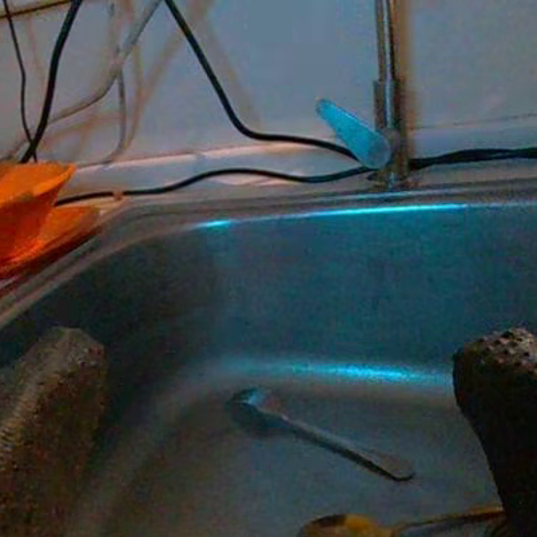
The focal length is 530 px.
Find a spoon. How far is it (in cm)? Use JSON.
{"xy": [257, 404], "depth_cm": 50.6}
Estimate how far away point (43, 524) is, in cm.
7.3
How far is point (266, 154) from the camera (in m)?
0.552
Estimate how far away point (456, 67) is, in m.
0.465
